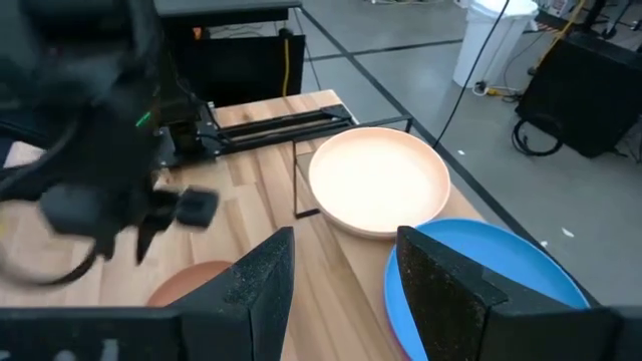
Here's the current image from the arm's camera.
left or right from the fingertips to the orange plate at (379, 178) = right
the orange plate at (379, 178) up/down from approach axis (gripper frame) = 4.3 inches down
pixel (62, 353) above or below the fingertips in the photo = below
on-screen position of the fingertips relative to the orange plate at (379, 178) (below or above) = below
